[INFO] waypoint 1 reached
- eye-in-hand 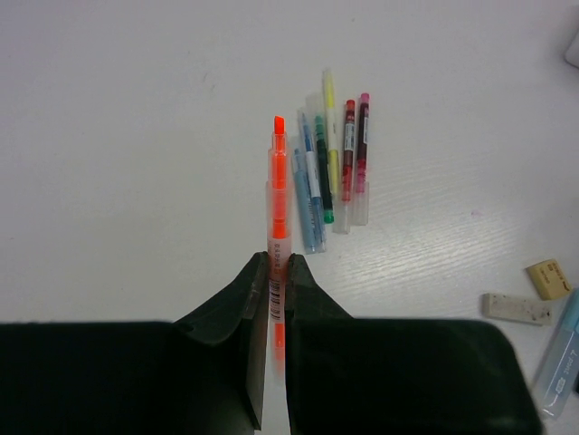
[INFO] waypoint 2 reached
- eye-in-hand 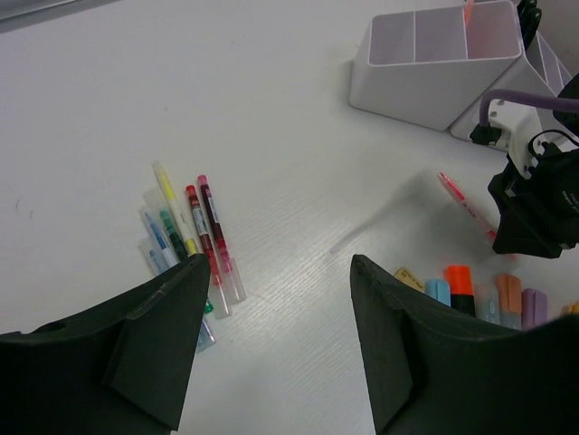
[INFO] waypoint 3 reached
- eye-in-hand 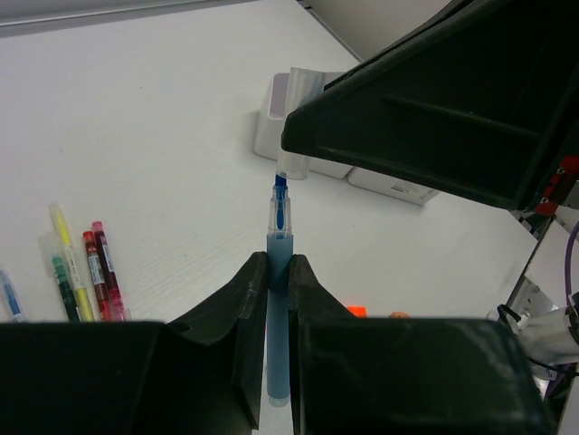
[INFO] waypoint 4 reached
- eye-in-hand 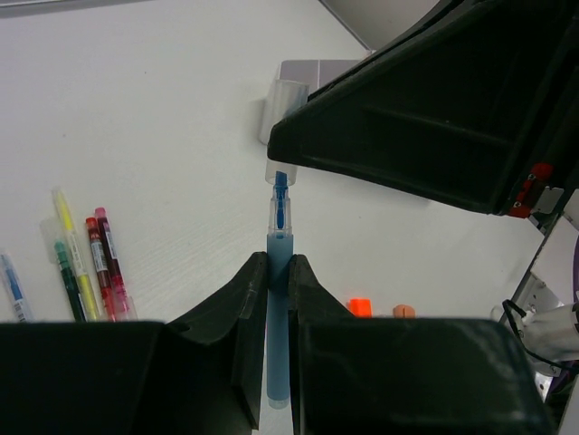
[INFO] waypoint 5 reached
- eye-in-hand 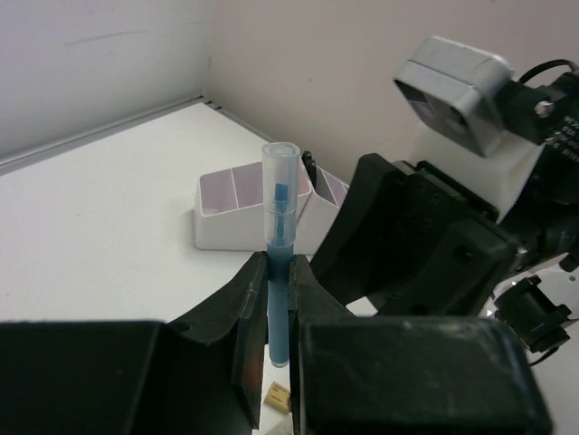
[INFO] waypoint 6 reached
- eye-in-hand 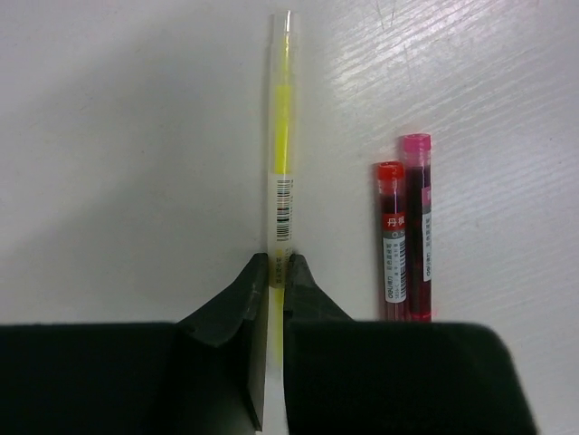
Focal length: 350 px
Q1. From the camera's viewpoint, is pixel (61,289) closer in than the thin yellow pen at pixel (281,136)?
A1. No

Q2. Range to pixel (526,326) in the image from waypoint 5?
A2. The camera is 17.8 inches from pixel (526,326) in the image from waypoint 5.

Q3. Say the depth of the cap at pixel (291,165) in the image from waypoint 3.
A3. Looks like 5.0 inches.

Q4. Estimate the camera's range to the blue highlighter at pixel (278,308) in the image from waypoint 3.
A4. Around 5.5 inches.

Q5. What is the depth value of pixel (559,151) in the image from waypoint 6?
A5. Its depth is about 5.1 inches.

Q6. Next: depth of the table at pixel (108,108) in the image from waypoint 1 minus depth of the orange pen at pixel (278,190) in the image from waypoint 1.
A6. Approximately 10.1 inches.

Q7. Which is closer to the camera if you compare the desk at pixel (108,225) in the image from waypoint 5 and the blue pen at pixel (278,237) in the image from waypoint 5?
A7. Pretty sure it's the blue pen.

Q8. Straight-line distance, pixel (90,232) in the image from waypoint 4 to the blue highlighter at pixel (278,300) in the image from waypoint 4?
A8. Estimated: 10.9 inches.

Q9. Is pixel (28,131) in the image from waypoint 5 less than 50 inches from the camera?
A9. Yes

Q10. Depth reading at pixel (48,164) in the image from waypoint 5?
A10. The depth is 21.9 inches.

